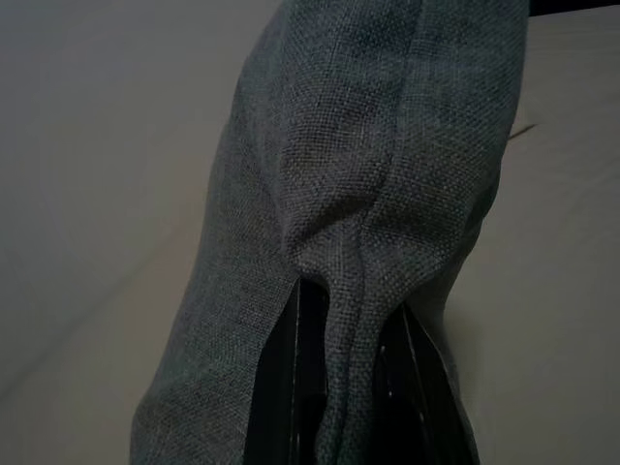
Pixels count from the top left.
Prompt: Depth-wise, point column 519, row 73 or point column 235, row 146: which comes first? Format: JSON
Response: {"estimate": "point column 519, row 73"}

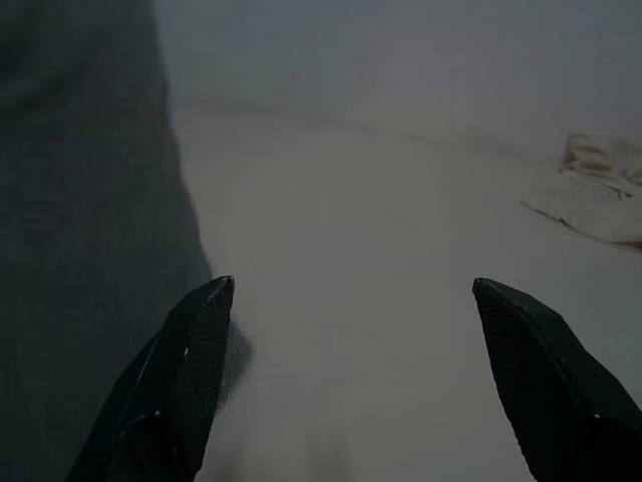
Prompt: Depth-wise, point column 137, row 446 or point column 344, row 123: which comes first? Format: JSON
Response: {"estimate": "point column 137, row 446"}

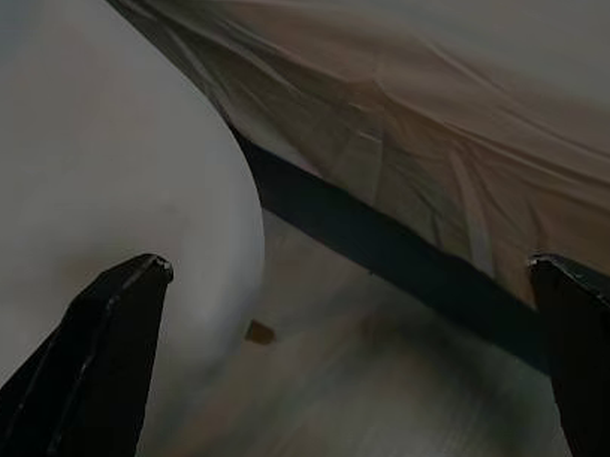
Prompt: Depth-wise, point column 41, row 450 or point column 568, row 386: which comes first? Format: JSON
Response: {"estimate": "point column 41, row 450"}

